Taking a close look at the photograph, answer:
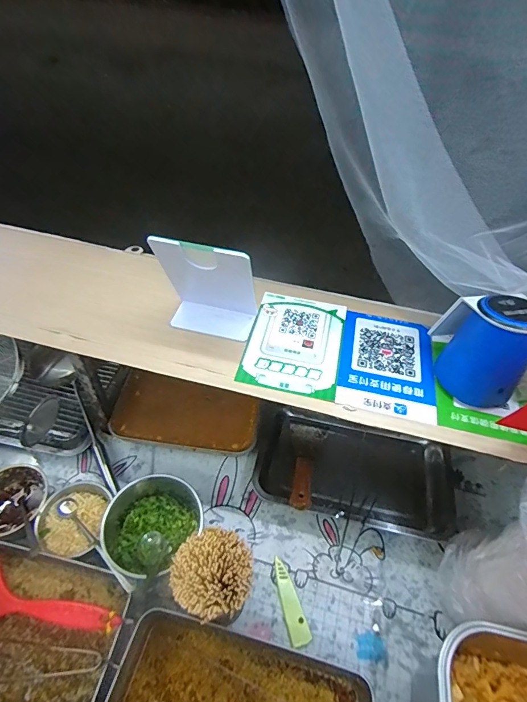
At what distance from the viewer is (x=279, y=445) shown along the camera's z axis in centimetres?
70.6

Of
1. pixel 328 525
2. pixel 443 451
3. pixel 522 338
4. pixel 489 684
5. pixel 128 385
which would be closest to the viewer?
pixel 522 338

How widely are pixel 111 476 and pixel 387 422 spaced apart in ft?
1.491

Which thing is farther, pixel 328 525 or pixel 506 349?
pixel 328 525

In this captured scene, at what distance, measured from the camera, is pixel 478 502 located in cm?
67.5

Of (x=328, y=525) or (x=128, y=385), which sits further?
(x=128, y=385)

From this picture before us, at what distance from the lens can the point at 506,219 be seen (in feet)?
1.266

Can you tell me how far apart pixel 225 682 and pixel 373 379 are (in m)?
0.418

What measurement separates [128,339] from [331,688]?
50.9cm

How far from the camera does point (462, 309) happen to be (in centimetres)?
46.0

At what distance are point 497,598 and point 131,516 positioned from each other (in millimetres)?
496

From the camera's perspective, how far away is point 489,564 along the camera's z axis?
0.464m

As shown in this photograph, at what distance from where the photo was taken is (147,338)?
52.8 cm

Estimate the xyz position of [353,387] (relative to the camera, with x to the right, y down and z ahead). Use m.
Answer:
(0.113, 0.045, 0.489)

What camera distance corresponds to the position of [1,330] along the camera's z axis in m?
0.527

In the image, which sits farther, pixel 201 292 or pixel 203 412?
pixel 203 412

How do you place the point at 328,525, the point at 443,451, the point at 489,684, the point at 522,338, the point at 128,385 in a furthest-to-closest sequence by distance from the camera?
1. the point at 128,385
2. the point at 443,451
3. the point at 328,525
4. the point at 489,684
5. the point at 522,338

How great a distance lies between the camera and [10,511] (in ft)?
2.030

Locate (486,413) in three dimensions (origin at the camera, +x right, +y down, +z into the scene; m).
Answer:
(0.265, 0.075, 0.467)

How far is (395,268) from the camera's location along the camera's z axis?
0.547 metres

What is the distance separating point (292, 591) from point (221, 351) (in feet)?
1.183

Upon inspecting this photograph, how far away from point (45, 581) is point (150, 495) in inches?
6.73

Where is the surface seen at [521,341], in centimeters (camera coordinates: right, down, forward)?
(26.6, -1.0, 40.5)
